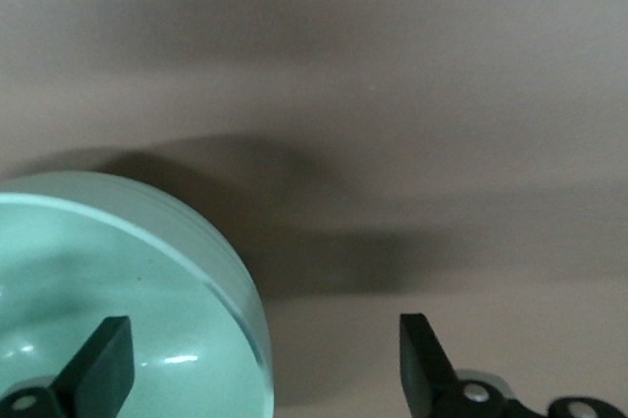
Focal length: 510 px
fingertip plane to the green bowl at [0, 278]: 1.5 in
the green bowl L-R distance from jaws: Left by 4.3 in
